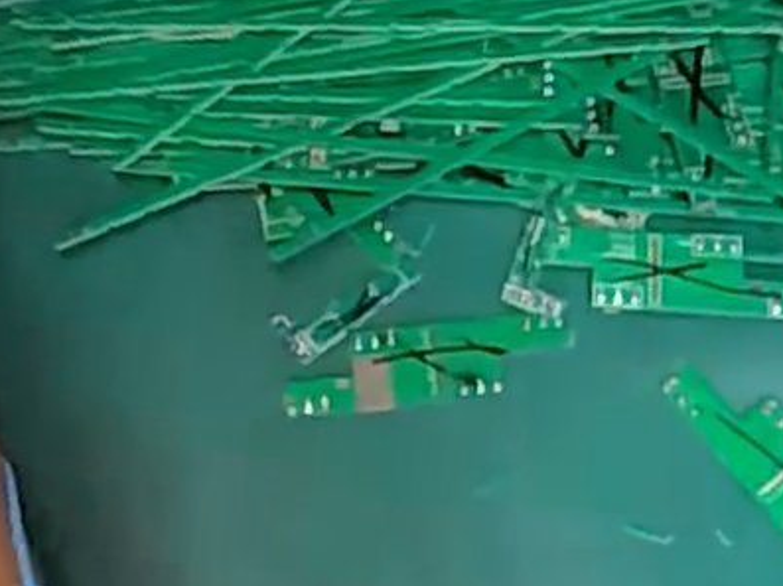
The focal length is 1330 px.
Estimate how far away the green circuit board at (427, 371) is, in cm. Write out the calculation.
Opposite edges: (287, 385), (572, 340)
True span ≈ 8.2 cm
Apparent span = √((572 − 287)² + (385 − 340)²) = 289 px
Distance = focal length × true span / apparent span = 1330 × 8.2 / 289 = 37.7 cm
